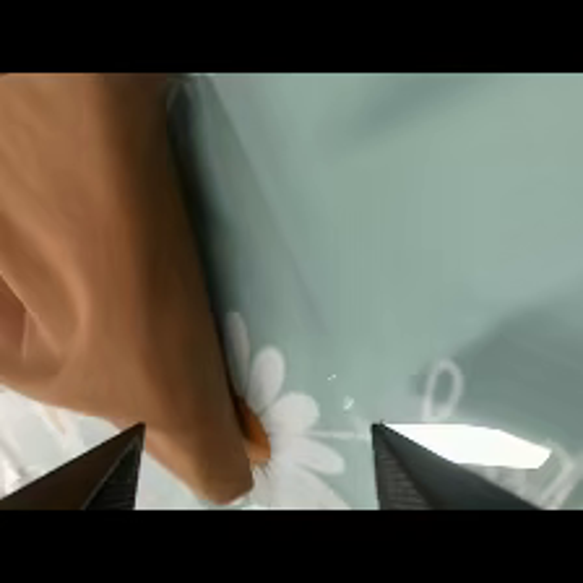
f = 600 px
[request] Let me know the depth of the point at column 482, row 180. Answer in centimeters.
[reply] 12.3 cm
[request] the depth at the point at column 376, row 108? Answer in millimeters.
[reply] 134 mm
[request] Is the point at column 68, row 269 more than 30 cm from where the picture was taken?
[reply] no
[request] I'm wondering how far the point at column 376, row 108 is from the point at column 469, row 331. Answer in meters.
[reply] 0.057 m
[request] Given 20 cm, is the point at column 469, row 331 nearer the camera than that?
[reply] yes
